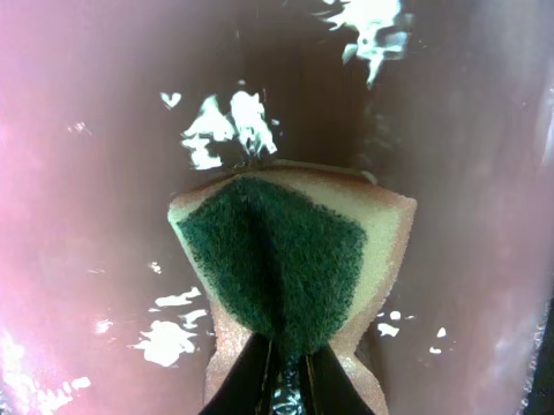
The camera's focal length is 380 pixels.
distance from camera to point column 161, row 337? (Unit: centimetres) Maybe 11.7 cm.
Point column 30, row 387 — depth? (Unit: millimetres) Point column 30, row 387 sits about 126 mm away.
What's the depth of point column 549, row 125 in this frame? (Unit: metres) 0.089 m, roughly.
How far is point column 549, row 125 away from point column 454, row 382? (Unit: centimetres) Approximately 8.1 cm.
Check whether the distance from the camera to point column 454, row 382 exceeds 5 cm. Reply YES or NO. YES
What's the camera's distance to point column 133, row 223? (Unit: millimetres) About 104 mm.
